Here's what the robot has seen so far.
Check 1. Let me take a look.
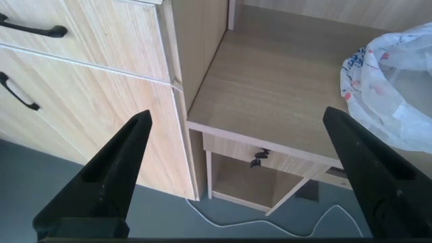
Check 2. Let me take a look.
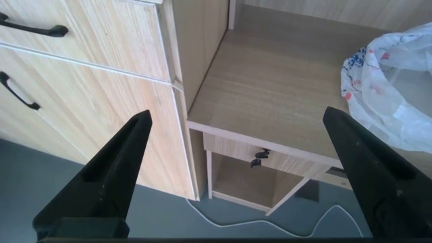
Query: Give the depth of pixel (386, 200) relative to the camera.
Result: 8.0cm
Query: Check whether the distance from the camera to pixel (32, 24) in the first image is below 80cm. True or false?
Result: True
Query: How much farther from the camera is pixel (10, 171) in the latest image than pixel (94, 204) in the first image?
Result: 100.1cm
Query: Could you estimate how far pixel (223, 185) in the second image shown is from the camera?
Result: 95.2cm
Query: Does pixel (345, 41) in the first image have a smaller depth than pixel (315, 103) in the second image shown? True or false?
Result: False
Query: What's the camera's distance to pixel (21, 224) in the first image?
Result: 95.3cm
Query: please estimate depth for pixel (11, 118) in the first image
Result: 70.7cm
